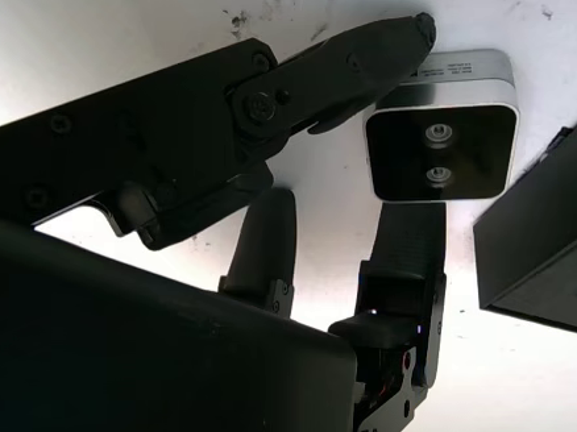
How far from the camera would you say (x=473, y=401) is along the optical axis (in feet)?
1.264

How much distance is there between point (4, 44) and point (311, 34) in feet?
0.341

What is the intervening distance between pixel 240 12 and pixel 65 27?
0.059m

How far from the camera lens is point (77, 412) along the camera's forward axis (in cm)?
5.6

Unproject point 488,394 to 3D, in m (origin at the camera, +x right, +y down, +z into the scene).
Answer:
(0.146, 0.130, 0.370)

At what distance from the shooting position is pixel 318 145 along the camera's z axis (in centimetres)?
18.6

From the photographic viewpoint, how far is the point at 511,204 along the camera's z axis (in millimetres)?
183

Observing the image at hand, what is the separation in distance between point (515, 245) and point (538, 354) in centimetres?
16.5

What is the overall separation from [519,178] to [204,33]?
12.0 centimetres

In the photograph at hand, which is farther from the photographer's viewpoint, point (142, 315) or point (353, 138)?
point (353, 138)

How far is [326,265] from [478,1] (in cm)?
14.6

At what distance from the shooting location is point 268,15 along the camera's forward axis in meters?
0.149

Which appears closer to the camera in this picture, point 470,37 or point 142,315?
point 142,315

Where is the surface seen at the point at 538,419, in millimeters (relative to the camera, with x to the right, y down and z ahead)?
(197, 161, 397)

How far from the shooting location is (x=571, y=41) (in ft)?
0.448

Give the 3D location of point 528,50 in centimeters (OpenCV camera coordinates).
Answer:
(6.8, -4.7, 14.2)

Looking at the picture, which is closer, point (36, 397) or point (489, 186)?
point (36, 397)

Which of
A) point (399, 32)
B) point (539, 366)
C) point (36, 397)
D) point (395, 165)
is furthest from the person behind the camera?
point (539, 366)

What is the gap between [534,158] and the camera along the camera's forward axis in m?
0.175

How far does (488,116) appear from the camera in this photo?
0.469 ft

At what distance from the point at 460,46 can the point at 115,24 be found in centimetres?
10.4

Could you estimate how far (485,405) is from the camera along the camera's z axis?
15.31 inches

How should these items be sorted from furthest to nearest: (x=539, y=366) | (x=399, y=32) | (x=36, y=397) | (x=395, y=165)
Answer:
(x=539, y=366) > (x=395, y=165) > (x=399, y=32) > (x=36, y=397)
